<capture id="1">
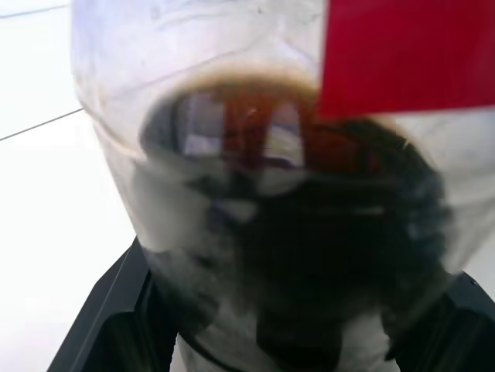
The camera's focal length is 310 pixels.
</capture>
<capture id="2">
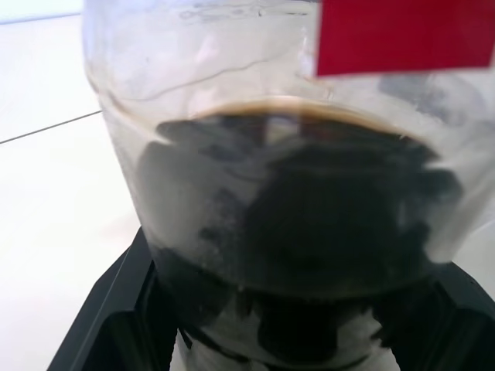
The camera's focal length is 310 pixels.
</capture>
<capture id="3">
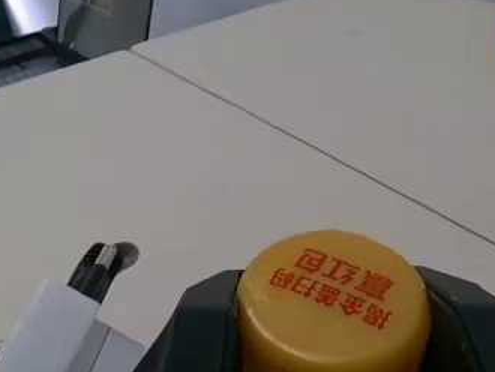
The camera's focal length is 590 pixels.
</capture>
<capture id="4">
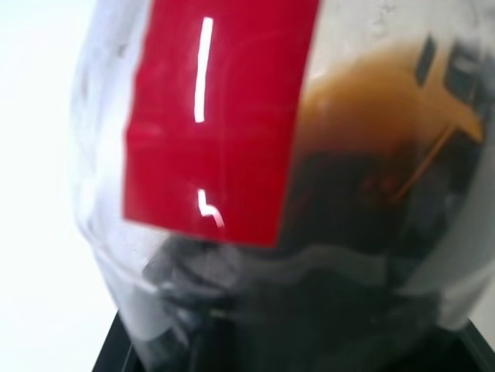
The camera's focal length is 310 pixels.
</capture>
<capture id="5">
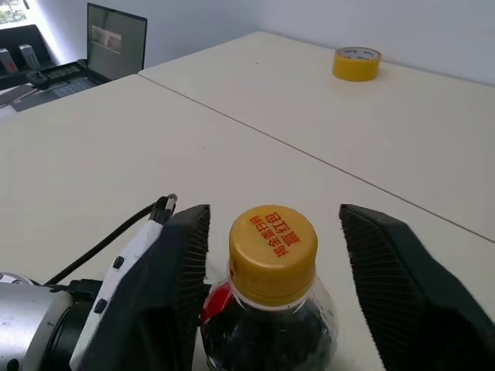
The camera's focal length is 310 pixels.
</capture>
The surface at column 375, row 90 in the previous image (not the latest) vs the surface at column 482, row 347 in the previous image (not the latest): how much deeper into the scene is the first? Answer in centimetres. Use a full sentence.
The distance from the camera to the surface at column 375, row 90 in the previous image (not the latest) minus the distance to the surface at column 482, row 347 in the previous image (not the latest) comes out to 10.4cm.
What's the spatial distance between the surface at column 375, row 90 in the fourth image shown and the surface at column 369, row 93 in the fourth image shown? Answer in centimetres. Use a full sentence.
The estimated distance from the surface at column 369, row 93 in the fourth image shown to the surface at column 375, row 90 in the fourth image shown is 0.4cm.
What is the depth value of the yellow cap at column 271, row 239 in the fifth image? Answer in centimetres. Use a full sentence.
The estimated depth of the yellow cap at column 271, row 239 in the fifth image from the camera is 9.5cm.
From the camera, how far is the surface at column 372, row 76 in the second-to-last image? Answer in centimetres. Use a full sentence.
The estimated depth of the surface at column 372, row 76 in the second-to-last image from the camera is 16.6cm.
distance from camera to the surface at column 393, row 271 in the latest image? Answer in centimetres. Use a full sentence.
The estimated depth of the surface at column 393, row 271 in the latest image from the camera is 6.9cm.
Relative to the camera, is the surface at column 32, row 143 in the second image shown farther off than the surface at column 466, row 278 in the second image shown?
yes
